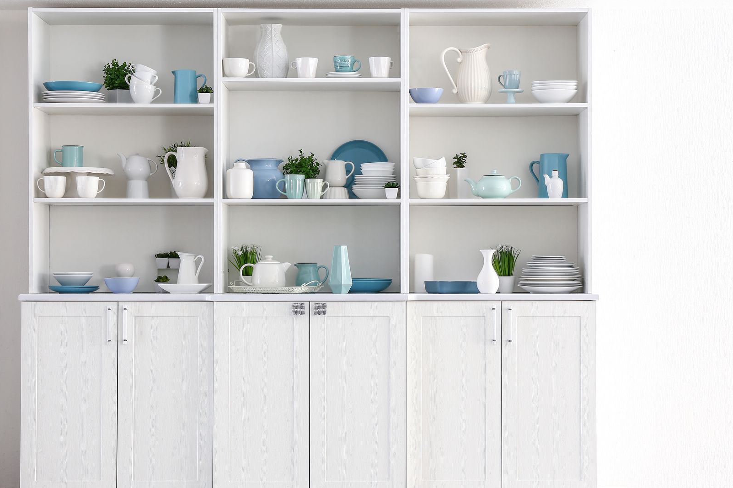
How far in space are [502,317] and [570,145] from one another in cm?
101

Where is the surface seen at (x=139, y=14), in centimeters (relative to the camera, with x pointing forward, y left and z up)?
(328, 105, 106)

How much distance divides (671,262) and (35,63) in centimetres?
321

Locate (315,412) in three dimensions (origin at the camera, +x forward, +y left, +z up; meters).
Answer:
(3.06, 0.22, -0.74)

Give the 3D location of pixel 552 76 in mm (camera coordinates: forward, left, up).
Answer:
(3502, -931, 837)

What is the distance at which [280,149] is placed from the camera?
11.6 ft

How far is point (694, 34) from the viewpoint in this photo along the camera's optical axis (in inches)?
137

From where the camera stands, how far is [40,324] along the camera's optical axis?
3122 millimetres

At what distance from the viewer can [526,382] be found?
3.09m

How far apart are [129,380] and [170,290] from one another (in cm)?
43

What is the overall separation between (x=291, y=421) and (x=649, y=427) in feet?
5.87

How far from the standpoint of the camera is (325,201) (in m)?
3.19

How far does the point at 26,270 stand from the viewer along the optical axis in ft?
11.5

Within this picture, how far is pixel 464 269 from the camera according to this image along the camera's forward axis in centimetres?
351

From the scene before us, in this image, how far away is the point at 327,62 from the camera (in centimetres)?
353

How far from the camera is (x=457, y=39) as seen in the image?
353cm

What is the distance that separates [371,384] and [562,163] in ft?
4.62

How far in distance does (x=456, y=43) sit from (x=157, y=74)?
150 centimetres
